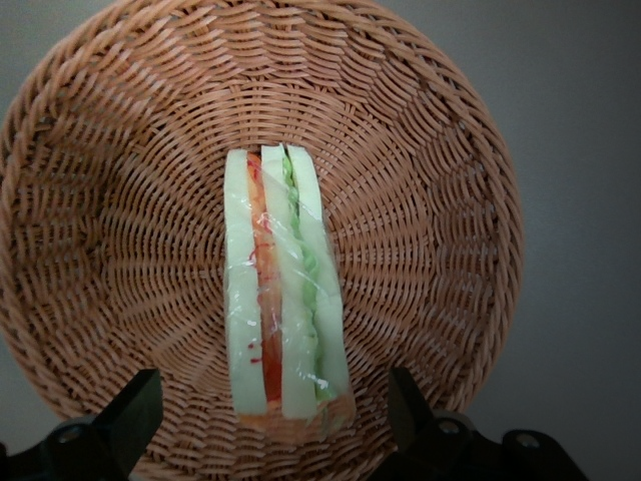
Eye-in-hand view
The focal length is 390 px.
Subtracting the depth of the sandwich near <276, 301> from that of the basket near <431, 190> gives 8.4 centimeters.
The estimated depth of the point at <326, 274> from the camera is 17.4 centimeters.
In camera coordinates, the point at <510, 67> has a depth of 24.2 centimeters.
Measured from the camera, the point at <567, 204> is 25.8 centimeters away.
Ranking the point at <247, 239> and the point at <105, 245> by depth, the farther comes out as the point at <105, 245>.
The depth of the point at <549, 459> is 9.1 centimeters.
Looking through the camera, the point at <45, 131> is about 20.3 centimeters away.
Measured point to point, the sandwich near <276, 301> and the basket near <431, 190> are 13.3 centimeters apart.
